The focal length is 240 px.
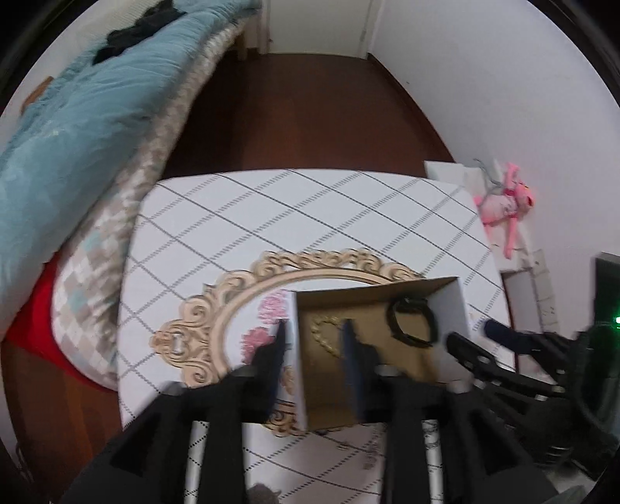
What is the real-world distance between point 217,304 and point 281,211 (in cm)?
14.0

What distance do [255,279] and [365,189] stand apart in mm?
199

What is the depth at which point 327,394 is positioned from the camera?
8.79 inches

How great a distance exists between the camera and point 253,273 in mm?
266

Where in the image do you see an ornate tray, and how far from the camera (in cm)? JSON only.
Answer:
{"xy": [217, 310], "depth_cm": 24.6}

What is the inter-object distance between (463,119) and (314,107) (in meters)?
0.759

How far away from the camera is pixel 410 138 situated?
106.8cm

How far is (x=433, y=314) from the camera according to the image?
0.799ft

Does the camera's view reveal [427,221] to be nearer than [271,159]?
Yes

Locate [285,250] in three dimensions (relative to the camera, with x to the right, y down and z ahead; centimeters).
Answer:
(-3.1, -1.5, 28.0)

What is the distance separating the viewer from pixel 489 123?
62.3 cm

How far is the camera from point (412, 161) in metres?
0.998

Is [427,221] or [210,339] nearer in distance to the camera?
[210,339]

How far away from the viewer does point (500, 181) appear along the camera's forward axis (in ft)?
1.984

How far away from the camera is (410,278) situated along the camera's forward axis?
28.2cm

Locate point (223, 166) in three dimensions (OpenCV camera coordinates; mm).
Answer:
(-362, -397, 870)

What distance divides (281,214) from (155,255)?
0.575 feet

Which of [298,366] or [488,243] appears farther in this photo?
[488,243]
